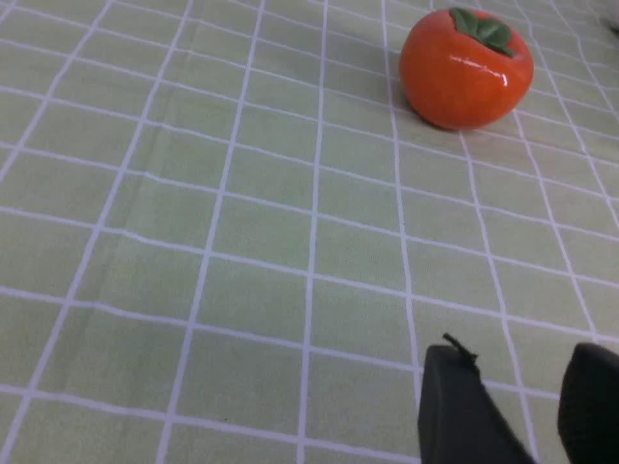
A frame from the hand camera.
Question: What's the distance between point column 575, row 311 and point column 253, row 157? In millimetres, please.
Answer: 180

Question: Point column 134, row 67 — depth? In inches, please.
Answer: 13.0

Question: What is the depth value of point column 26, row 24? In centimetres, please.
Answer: 33.0

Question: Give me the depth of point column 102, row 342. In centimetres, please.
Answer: 20.9

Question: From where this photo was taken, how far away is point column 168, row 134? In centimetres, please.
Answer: 29.9

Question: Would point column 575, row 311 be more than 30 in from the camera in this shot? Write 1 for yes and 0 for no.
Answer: 0

